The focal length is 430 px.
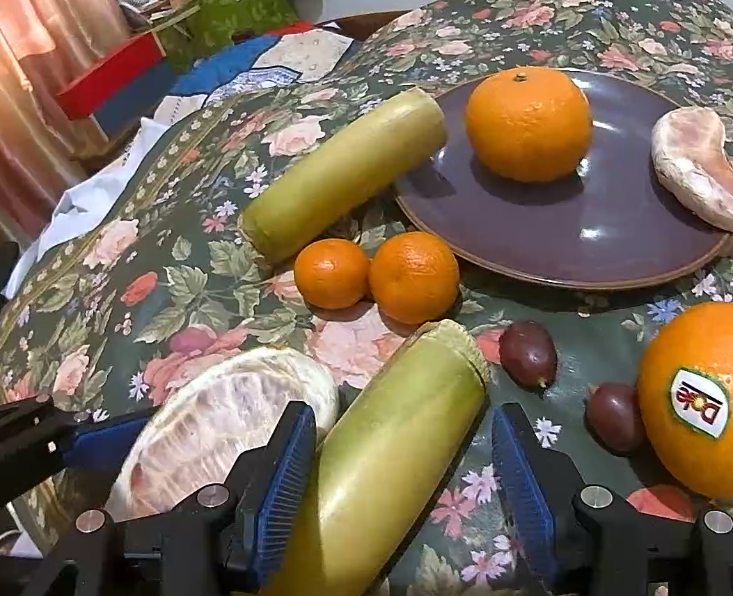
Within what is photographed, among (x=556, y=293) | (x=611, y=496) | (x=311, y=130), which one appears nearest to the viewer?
(x=611, y=496)

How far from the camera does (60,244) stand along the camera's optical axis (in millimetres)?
339

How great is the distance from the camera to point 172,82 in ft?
3.113

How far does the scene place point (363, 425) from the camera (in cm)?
11.8

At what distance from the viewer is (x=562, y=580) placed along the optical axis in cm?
5.7

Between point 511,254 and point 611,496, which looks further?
point 511,254

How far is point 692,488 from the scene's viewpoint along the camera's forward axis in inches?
3.45

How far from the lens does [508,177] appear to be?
0.202m

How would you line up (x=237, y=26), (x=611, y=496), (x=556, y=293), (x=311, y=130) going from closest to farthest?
(x=611, y=496)
(x=556, y=293)
(x=311, y=130)
(x=237, y=26)

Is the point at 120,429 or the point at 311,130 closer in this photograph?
the point at 120,429

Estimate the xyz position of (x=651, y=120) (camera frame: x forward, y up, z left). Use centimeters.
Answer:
(20.7, 11.2, -17.3)

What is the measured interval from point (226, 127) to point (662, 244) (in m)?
0.377

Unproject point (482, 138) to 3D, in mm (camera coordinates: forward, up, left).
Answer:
(192, 77, -55)

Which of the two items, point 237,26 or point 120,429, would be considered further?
point 237,26

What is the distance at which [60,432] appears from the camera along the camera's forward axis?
12.4cm

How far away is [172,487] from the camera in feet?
0.409

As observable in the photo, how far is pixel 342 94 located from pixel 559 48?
255 mm

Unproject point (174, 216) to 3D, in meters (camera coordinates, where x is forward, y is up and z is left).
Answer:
(0.266, 0.054, 0.129)

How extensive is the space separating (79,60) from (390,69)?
4.981 feet

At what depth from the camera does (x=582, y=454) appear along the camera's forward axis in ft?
0.403

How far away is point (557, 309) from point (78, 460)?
0.197 metres

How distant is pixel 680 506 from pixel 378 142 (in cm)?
19.0

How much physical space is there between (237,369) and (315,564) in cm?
6.9
